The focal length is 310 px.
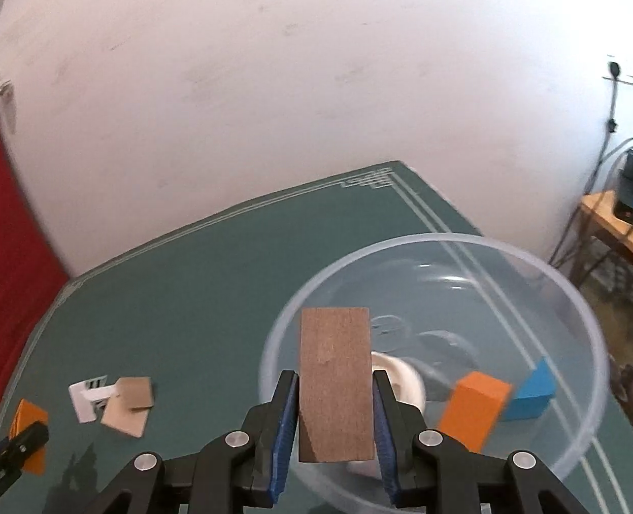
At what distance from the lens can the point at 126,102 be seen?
44.6 centimetres

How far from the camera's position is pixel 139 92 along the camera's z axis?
44.0cm

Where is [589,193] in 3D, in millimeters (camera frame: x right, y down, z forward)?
(644, -183, 529)

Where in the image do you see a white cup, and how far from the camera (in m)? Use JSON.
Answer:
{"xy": [404, 377], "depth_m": 0.161}

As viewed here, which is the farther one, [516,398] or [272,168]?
[272,168]

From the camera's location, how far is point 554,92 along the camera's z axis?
430 millimetres

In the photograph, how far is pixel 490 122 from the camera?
481mm

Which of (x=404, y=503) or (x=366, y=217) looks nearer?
(x=404, y=503)

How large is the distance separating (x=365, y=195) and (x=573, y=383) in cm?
35.3

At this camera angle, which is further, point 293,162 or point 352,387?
point 293,162

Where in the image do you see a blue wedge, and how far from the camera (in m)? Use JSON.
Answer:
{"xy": [533, 392], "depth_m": 0.125}

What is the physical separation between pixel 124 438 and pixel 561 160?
0.847 metres

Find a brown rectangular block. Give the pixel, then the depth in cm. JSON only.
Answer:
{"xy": [335, 387], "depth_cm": 10.2}

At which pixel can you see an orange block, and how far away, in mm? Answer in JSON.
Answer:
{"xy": [475, 410], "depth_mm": 137}

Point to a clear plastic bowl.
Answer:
(442,240)

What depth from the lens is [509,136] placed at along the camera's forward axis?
0.491 metres

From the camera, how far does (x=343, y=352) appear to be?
10.8 cm

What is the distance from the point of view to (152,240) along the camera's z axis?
0.546 m

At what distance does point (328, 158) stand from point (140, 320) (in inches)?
15.35

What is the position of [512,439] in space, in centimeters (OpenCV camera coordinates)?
(11.4, 10.3, 13.3)

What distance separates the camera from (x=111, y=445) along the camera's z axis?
198 mm

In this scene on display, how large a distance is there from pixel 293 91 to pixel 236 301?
0.354 meters
